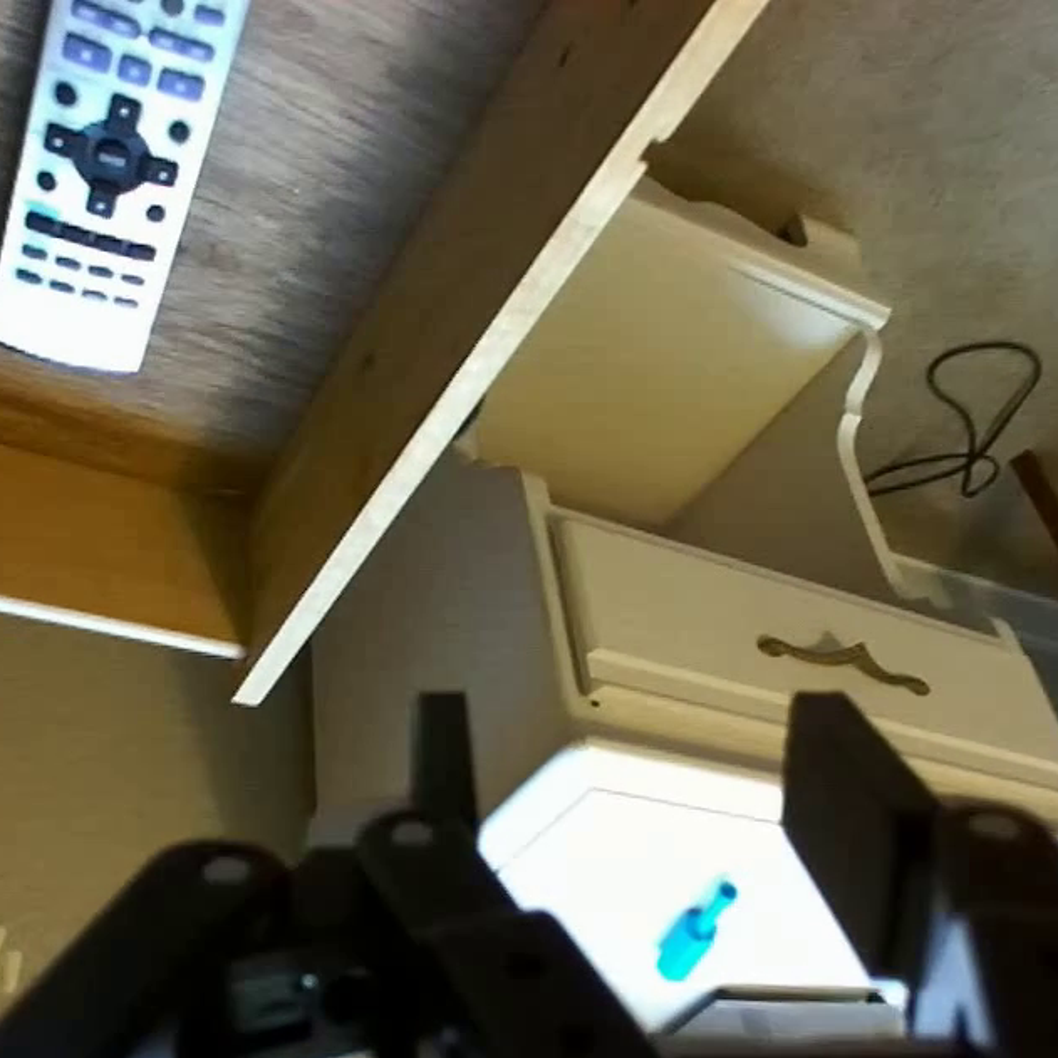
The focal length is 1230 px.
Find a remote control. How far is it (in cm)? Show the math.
Pixel: (133, 52)
Endpoints: (25, 144), (191, 192)
Span in the image = √((191 - 25)² + (192 - 144)²) = 173 px
True span ≈ 4.8 cm
Distance from the camera = focal length × true span / span in the image = 1230 × 4.8 / 173 = 34.1 cm
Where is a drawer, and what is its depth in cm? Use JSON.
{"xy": [700, 631], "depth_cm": 69.6}
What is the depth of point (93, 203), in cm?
37.1
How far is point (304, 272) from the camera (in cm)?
41.1
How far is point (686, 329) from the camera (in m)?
1.054
